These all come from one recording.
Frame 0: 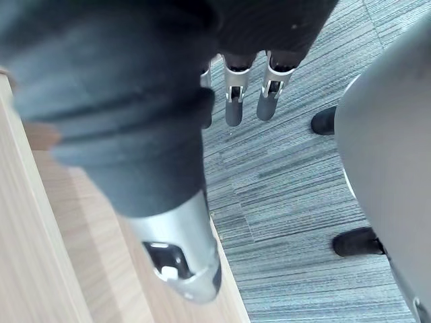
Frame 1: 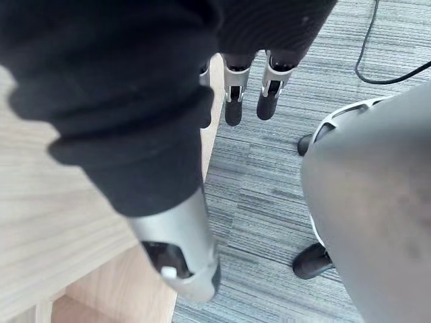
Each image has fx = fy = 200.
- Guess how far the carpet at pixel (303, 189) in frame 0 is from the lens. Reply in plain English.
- 0.590 m, roughly.
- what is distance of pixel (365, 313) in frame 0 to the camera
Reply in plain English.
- 0.560 m, roughly.
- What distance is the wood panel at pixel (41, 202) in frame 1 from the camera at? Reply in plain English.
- About 0.141 m.
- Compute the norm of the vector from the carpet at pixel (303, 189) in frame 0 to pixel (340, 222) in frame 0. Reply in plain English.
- Close to 0.129 m.
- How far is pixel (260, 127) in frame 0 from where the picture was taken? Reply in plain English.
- It's about 0.618 m away.
